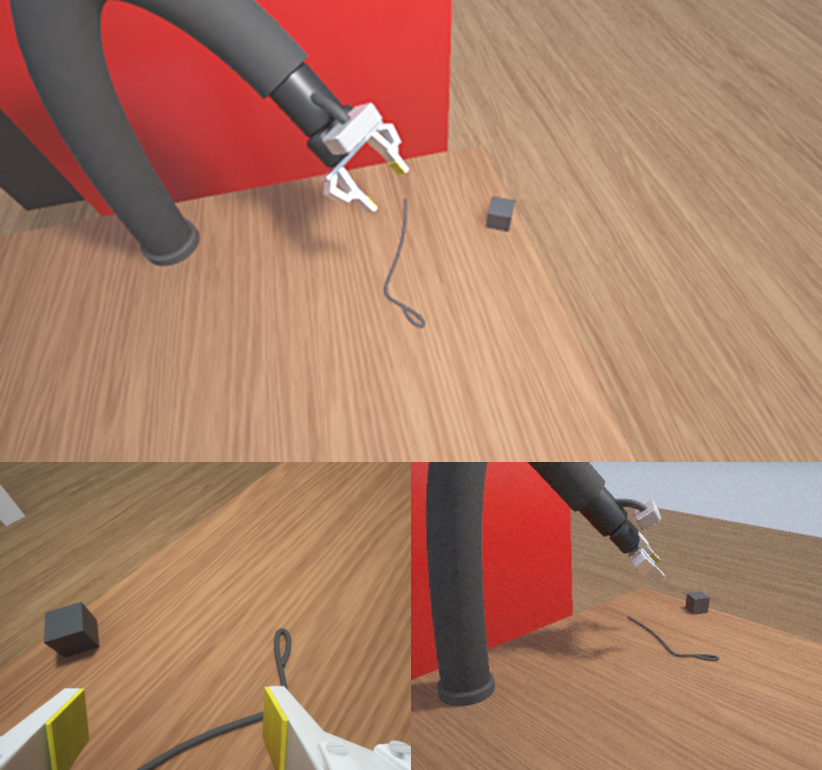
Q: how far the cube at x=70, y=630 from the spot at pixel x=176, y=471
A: 2224 mm
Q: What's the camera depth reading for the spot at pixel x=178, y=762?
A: 211 mm
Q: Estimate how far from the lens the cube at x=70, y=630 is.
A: 247 mm
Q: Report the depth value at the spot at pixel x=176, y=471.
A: 2082 mm
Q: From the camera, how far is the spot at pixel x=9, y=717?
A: 243 mm
